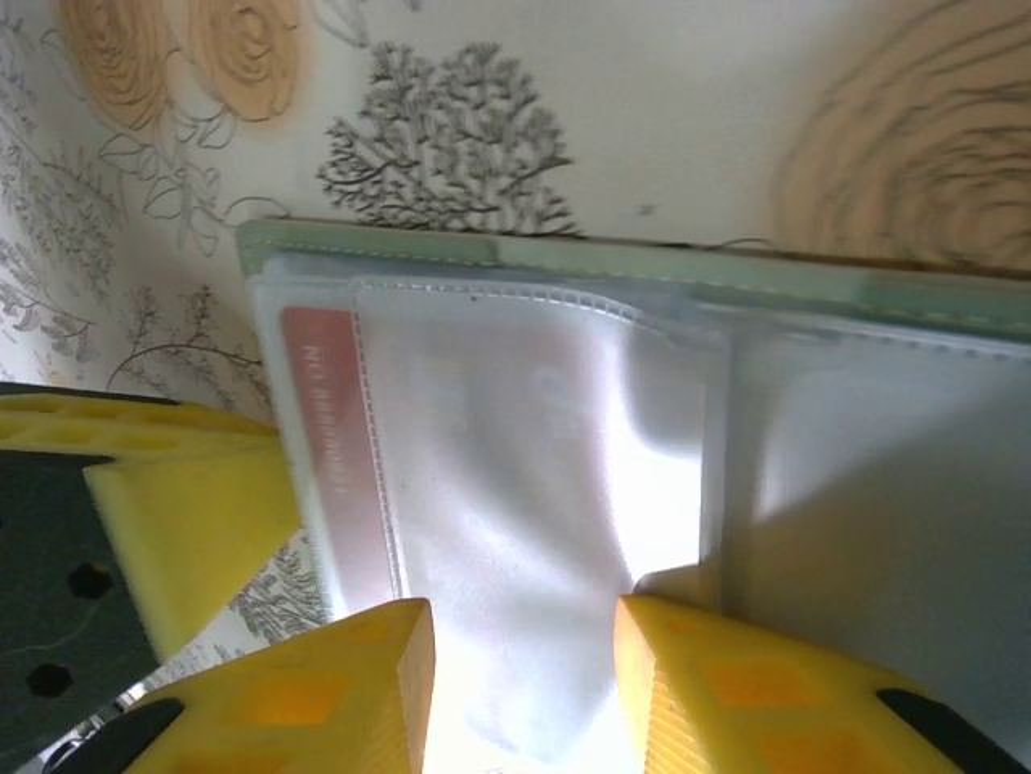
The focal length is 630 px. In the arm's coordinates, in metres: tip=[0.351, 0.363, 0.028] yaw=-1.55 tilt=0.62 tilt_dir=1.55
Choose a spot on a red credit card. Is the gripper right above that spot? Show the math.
Red credit card: pixel (334, 453)
Where the gripper would land: (555, 596)
Error right in the image ≈ -0.045 m
Error up in the image ≈ 0.014 m
Image right, in the arm's axes = (cos(yaw), sin(yaw)) = (cos(-1.55), sin(-1.55)) = (0.021, -1.000)
Image up, in the arm's axes = (-sin(yaw), cos(yaw)) = (1.000, 0.021)
Move = error right * image right + error up * image up = -0.045 * (0.021, -1.000) + 0.014 * (1.000, 0.021) = (0.013, 0.045) m
Target = tip + move = (0.351, 0.363) + (0.013, 0.045) = (0.364, 0.408) m
Length of the move = sqrt(0.013^2 + 0.045^2) = 0.047 m
Lined up (within 0.02 m)? 0.047 >= 0.02, so no
